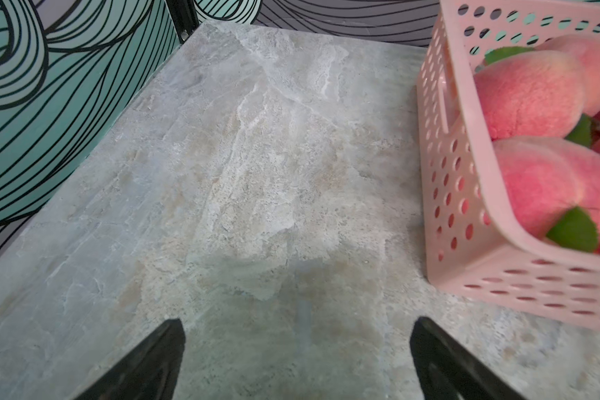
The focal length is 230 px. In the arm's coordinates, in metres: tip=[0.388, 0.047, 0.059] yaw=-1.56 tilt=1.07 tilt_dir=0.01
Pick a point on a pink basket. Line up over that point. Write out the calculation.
Pink basket: pixel (488, 261)
Spot straight below the gripper: (295, 339)
Gap right in the image ≈ 0.087 m
Gap up in the image ≈ 0.023 m
Image right, in the arm's axes = (cos(yaw), sin(yaw)) = (cos(-1.56), sin(-1.56)) = (0.011, -1.000)
Image up, in the arm's axes = (-sin(yaw), cos(yaw)) = (1.000, 0.011)
Move = gap right × image right + gap up × image up = 0.087 × (0.011, -1.000) + 0.023 × (1.000, 0.011) = (0.024, -0.087) m
Goal = tip + move = (0.388, 0.047) + (0.024, -0.087) = (0.412, -0.040) m
Length of the move = √(0.024² + (-0.087)²) = 0.090 m
Lined up to begin with (within 0.02 m)? 0.090 ≥ 0.02, so no
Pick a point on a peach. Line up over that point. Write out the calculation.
Peach: pixel (532, 92)
Spot straight below the gripper: (295, 339)
Gap right in the image ≈ 0.153 m
Gap up in the image ≈ 0.122 m
Image right, in the arm's axes = (cos(yaw), sin(yaw)) = (cos(-1.56), sin(-1.56)) = (0.011, -1.000)
Image up, in the arm's axes = (-sin(yaw), cos(yaw)) = (1.000, 0.011)
Move = gap right × image right + gap up × image up = 0.153 × (0.011, -1.000) + 0.122 × (1.000, 0.011) = (0.124, -0.152) m
Goal = tip + move = (0.388, 0.047) + (0.124, -0.152) = (0.512, -0.105) m
Length of the move = √(0.124² + (-0.152)²) = 0.196 m
Lined up to begin with (within 0.02 m)? 0.196 ≥ 0.02, so no
